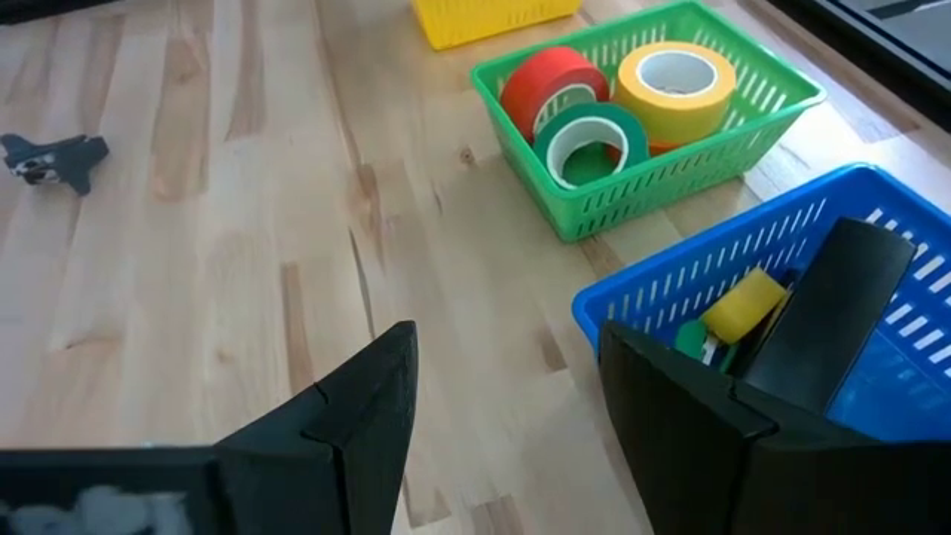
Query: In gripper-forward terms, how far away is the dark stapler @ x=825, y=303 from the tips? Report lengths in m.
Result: About 0.063 meters along the axis.
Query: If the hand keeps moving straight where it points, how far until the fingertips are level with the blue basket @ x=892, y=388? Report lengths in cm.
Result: Something like 7.8 centimeters.
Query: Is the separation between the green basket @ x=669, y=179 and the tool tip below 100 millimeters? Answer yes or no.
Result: no
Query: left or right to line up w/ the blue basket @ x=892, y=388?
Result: Right, as far as I can tell.
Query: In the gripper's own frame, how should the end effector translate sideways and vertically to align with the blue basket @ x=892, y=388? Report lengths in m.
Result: To center the blue basket @ x=892, y=388 on the tool axis, the gripper moves 0.169 meters right and 0.066 meters down.
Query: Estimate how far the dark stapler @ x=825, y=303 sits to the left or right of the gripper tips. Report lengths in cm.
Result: 11.8 centimeters right to line up with the dark stapler @ x=825, y=303.
